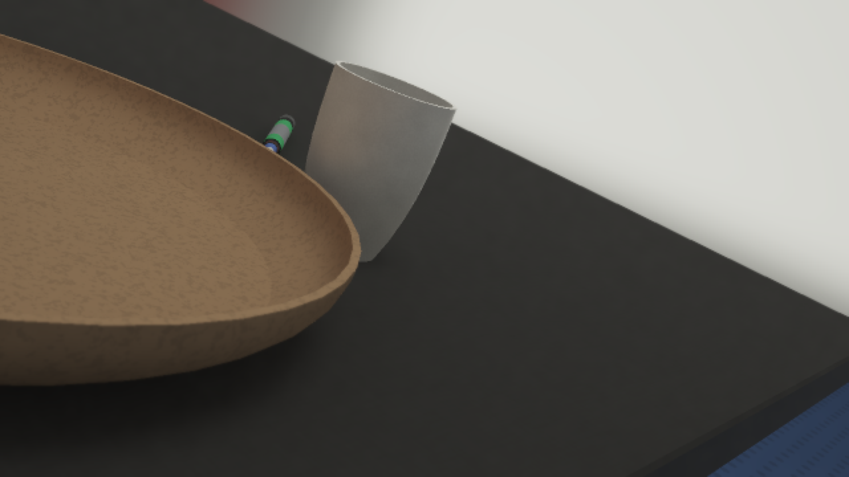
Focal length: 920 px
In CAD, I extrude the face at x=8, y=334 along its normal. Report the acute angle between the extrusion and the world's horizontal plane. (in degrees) 3 deg
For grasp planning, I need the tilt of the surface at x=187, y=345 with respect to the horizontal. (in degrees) 78 deg
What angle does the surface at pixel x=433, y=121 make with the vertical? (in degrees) 0 deg
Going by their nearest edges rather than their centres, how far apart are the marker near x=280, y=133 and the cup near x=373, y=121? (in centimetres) 9 centimetres
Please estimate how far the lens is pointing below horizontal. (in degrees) 14 deg
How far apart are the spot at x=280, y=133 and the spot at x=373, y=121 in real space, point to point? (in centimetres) 18 centimetres
